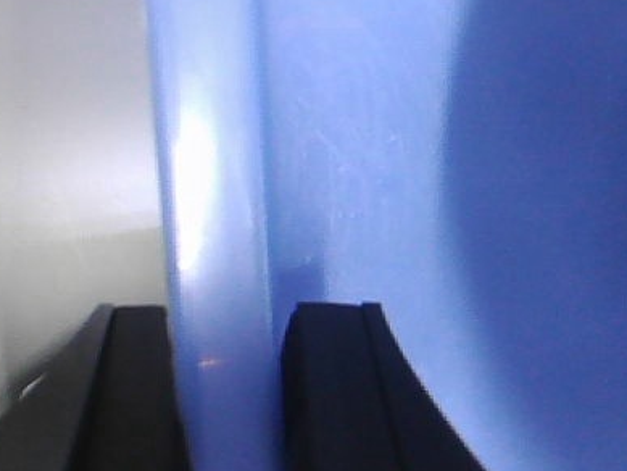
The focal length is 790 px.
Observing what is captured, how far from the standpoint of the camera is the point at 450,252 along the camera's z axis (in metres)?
0.163

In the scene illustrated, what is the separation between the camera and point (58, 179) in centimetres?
100.3

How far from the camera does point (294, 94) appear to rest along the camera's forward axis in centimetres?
14.5

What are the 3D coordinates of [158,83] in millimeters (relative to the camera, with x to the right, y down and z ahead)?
(-21, -21, 107)

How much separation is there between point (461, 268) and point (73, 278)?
37.00 inches

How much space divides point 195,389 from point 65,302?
99.1 cm

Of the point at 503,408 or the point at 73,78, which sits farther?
the point at 73,78

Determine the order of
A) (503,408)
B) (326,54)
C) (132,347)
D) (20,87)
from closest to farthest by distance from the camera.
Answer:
(132,347), (326,54), (503,408), (20,87)

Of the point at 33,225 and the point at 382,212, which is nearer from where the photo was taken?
the point at 382,212

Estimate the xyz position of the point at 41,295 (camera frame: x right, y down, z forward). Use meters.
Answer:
(-0.356, 0.080, 1.029)

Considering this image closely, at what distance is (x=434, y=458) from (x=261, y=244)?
0.128ft

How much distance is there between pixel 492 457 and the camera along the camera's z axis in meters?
0.171

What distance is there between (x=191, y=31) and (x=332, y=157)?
1.99 inches

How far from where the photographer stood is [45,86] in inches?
38.13

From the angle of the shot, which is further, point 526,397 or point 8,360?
point 8,360

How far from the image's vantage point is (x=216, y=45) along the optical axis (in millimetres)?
107

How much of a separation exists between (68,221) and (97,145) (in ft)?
0.363

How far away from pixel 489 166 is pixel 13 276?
3.133ft

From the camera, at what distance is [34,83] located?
96.6cm

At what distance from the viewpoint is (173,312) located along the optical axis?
0.105 metres

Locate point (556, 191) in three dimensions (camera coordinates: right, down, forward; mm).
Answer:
(49, -9, 166)

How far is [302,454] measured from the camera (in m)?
0.084

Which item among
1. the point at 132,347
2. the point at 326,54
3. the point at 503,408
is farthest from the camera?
the point at 503,408
